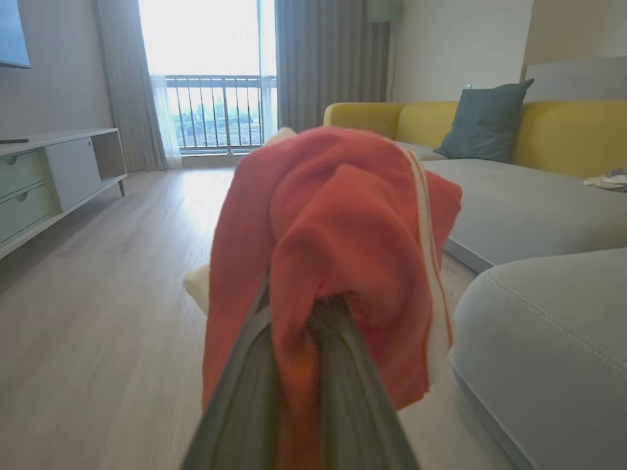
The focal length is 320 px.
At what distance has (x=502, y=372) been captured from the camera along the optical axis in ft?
1.817

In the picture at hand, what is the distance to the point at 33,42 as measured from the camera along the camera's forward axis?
5.802ft

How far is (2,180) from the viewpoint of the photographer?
3.596 ft

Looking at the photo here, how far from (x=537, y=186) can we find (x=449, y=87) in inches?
69.63

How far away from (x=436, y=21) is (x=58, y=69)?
9.409ft

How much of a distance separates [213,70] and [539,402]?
140.37 inches

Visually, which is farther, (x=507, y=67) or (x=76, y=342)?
(x=507, y=67)

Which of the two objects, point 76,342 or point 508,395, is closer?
point 508,395

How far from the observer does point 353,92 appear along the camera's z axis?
345.7cm

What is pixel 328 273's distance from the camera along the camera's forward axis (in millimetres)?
82

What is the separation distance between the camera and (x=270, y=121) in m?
3.470

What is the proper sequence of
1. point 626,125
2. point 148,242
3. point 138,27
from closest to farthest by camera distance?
point 626,125 < point 148,242 < point 138,27

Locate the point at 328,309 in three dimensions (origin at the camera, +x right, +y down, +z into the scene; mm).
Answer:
(4, 19, 84)

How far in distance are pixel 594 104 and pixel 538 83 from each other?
0.535 metres

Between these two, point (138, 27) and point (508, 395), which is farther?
point (138, 27)

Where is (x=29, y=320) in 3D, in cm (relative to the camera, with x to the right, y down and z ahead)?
(-92.2, 28.0, 100.4)

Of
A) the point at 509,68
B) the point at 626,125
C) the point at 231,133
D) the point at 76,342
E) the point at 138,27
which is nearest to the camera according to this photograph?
the point at 76,342

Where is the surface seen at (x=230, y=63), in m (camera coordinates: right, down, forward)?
(-0.843, -1.745, 3.186)

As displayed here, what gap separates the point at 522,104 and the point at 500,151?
0.297 m

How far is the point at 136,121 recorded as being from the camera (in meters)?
2.970

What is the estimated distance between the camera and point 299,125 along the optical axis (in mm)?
3402

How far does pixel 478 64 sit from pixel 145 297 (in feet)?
8.282

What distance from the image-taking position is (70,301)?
1.104 meters
